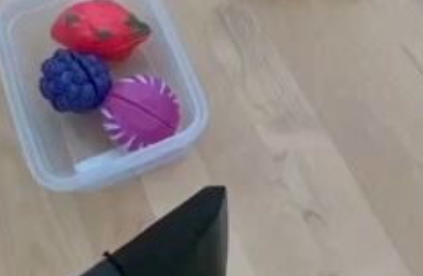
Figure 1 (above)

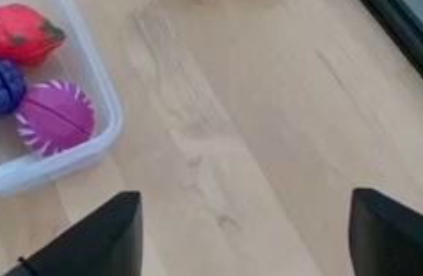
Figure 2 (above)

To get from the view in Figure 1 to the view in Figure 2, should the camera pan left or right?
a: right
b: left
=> a
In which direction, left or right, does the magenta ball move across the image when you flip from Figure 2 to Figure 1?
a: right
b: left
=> a
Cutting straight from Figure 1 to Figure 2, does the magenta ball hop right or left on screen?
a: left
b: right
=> a
